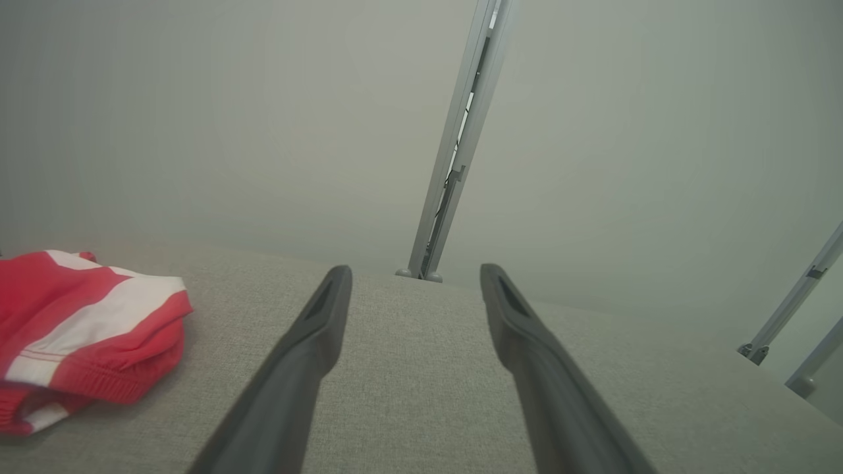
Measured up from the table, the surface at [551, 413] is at 15.5 cm.
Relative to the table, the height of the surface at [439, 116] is 22.4 cm.
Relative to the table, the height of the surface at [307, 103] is 18.7 cm.
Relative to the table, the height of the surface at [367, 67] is 27.3 cm.
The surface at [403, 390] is 0.0 cm above the table.
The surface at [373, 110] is 20.5 cm above the table.
